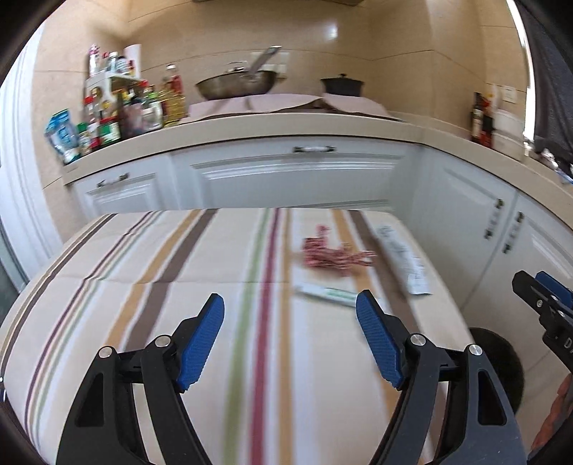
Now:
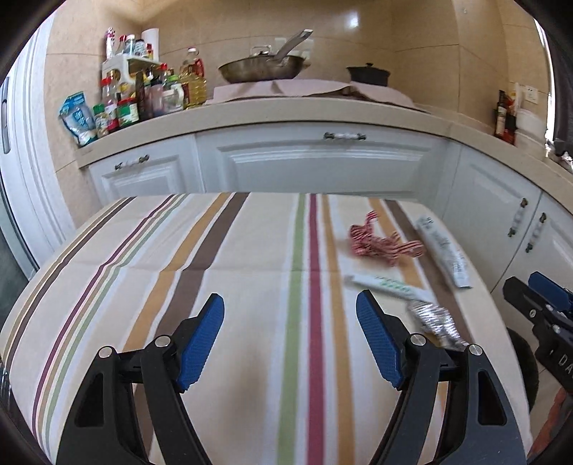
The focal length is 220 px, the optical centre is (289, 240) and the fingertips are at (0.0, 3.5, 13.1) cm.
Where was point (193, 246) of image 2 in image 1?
[164, 261]
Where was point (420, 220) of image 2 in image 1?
[379, 230]
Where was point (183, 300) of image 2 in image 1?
[152, 311]
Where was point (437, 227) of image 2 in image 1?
[396, 235]
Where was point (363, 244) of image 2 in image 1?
[315, 256]
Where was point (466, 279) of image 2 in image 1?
[424, 286]
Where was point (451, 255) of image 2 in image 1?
[407, 263]
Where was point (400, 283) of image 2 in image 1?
[350, 292]
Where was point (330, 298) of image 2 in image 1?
[280, 307]
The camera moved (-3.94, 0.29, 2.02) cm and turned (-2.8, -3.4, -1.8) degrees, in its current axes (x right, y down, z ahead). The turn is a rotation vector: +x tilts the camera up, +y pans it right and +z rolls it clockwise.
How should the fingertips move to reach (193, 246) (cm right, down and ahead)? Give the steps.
Same point in image 1: (164, 261)
Lens distortion: too large to triangulate
Depth ≈ 28.1 cm
Right of the camera ≈ -13.2 cm
Down from the camera ≈ 0.9 cm
From the fingertips = (right, down, depth) − fingertips = (-13.2, 0.9, 28.1) − (0.0, 3.5, 13.1) = (-13.2, -2.6, 15.0) cm
Would closing now pinch that exact spot? no
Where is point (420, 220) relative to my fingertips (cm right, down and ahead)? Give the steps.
Same point in image 1: (379, 230)
Lens distortion: too large to triangulate
Depth ≈ 28.7 cm
Right of the camera ≈ 19.5 cm
Down from the camera ≈ -2.9 cm
From the fingertips = (right, down, depth) − fingertips = (19.5, -2.9, 28.7) − (0.0, 3.5, 13.1) = (19.5, -6.4, 15.6) cm
Would closing now pinch that exact spot? no
